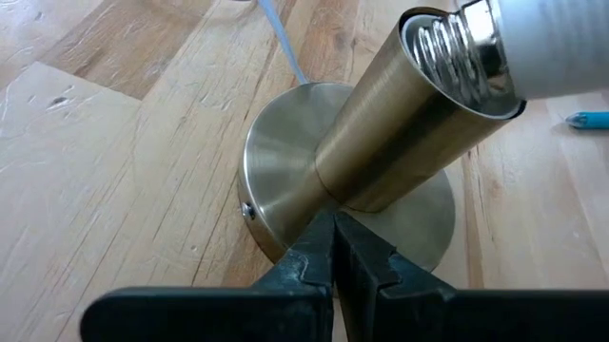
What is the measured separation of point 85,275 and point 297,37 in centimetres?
16.3

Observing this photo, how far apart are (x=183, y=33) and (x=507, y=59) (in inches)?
5.97

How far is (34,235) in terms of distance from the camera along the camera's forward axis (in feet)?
0.324

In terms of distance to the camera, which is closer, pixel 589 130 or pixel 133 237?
pixel 133 237

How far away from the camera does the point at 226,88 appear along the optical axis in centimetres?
15.2

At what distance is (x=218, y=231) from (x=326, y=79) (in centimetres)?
11.0

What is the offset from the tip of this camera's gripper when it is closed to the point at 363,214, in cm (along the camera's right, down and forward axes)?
(1.2, -0.3, 1.2)

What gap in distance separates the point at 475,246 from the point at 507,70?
11.5 cm

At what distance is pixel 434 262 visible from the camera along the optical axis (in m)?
0.126

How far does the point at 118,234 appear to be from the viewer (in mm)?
107

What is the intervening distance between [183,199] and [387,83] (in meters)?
0.086

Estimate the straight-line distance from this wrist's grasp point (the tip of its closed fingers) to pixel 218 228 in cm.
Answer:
4.5

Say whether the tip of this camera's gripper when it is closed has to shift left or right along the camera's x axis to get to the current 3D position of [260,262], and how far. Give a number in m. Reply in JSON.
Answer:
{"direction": "left", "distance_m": 0.028}

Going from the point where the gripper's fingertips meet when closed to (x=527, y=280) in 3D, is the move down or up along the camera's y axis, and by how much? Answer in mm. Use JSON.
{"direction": "down", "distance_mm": 37}

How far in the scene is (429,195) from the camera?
5.47 inches

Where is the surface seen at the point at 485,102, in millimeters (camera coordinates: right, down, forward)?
(45, -18, 76)

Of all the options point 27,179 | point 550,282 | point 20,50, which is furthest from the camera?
point 550,282

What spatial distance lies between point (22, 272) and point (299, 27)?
0.593ft

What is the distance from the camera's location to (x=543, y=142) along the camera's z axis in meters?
0.226

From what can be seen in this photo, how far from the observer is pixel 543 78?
0.065 metres

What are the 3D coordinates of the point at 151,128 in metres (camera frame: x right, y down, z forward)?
(-0.065, -0.019, 0.129)

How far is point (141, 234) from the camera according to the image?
10.9 cm

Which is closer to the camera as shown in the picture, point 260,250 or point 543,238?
point 260,250

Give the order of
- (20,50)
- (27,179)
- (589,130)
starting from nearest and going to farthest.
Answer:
(27,179) < (20,50) < (589,130)

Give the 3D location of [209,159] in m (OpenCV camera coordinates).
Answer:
(-0.041, -0.006, 0.131)

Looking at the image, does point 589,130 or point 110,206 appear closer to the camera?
point 110,206

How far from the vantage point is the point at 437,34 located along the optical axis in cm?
7.5
